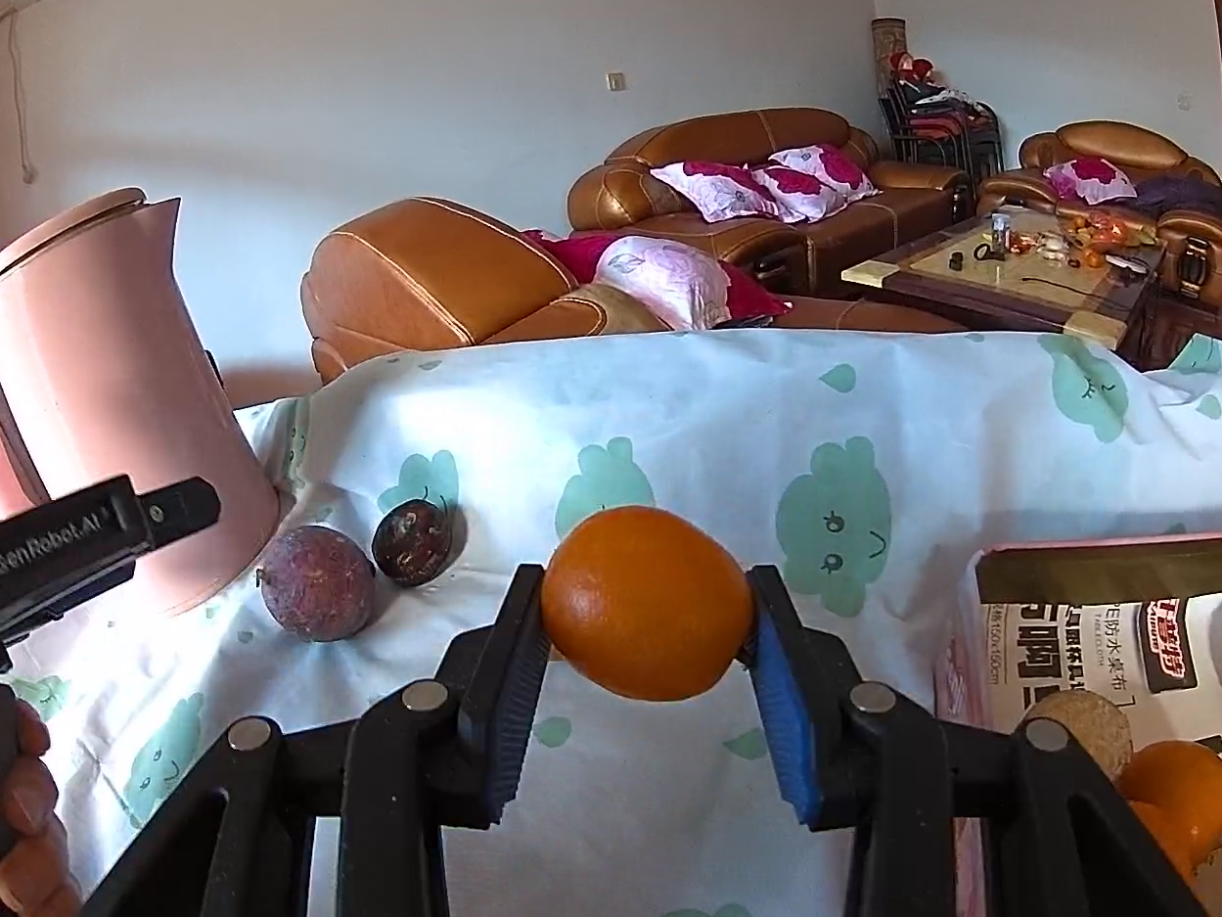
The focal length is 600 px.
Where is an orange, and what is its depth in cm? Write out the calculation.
Location: (648, 607)
Edges: (557, 549), (732, 659)
Apparent span = √((732 − 557)² + (659 − 549)²) = 207 px
Actual span ≈ 3.7 cm
Depth = focal length × actual span ÷ apparent span = 600 × 3.7 ÷ 207 = 10.7 cm
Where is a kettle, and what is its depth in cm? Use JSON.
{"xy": [158, 417], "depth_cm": 23.3}
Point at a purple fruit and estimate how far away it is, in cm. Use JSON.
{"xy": [317, 575], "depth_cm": 21.0}
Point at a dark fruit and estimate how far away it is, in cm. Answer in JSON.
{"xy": [415, 531], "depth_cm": 24.7}
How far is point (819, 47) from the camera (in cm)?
323.0
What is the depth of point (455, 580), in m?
0.249
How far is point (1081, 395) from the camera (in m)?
0.190
